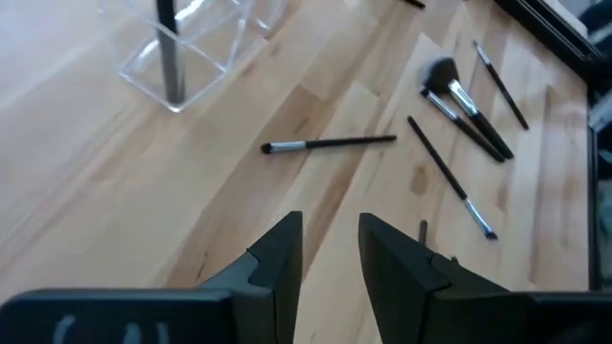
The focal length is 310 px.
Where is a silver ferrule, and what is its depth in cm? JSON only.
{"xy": [462, 98], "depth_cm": 36.3}
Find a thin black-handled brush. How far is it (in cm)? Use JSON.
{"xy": [460, 191], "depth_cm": 31.8}
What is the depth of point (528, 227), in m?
0.347
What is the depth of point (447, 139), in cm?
34.2
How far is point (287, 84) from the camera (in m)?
0.280
